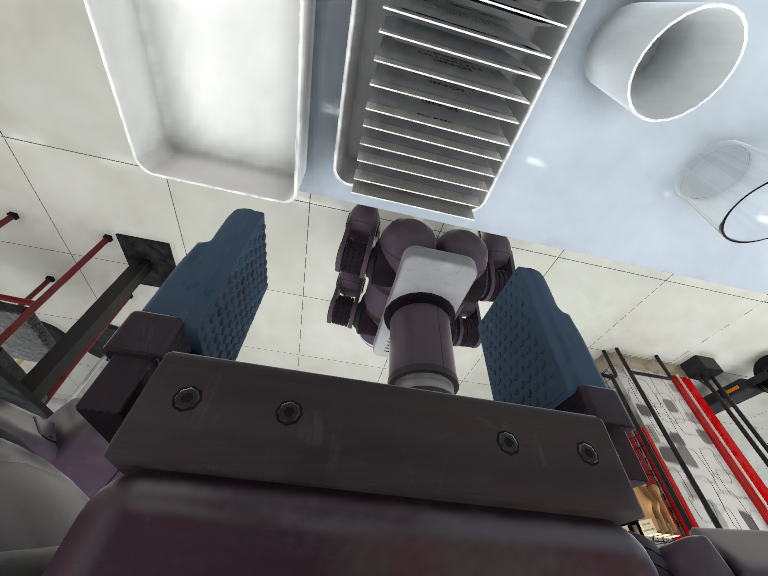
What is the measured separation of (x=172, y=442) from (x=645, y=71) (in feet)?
1.488

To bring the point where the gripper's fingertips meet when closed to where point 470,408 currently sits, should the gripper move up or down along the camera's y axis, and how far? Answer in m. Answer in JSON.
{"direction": "down", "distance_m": 0.030}

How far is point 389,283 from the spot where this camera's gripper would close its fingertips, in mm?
728

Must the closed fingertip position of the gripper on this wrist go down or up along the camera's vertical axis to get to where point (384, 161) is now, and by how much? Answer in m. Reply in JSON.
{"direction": "up", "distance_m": 0.107}

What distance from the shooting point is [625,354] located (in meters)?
1.963

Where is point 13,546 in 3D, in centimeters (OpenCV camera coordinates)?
(-7.1, 5.0, 6.2)

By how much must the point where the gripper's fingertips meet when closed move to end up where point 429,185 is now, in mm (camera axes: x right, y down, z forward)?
(44, -98, 191)

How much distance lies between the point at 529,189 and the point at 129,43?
1.462ft

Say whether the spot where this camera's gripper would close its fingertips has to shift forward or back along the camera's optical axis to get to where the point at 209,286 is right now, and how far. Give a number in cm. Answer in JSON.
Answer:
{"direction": "back", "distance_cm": 4.7}

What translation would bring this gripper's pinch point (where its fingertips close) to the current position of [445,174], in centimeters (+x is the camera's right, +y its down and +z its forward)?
(5.5, -9.9, 16.4)

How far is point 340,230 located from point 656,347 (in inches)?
76.85

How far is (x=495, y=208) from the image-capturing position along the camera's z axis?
1.419ft

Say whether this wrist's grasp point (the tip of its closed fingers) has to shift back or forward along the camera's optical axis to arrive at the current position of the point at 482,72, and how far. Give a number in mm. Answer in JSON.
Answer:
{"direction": "forward", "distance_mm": 133}

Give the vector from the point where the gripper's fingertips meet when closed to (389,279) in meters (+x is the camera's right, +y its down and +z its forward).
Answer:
(0.014, -0.018, 0.717)

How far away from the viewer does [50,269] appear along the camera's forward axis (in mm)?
1663

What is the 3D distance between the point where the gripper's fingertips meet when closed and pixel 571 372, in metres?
0.071

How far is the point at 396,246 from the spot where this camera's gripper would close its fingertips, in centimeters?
67.9

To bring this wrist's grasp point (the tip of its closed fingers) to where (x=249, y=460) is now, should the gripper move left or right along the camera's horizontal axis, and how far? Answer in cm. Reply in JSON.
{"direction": "left", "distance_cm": 2.3}

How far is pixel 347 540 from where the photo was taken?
48 millimetres

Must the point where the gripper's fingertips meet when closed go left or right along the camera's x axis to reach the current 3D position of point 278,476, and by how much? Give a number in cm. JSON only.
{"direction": "left", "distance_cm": 1.8}
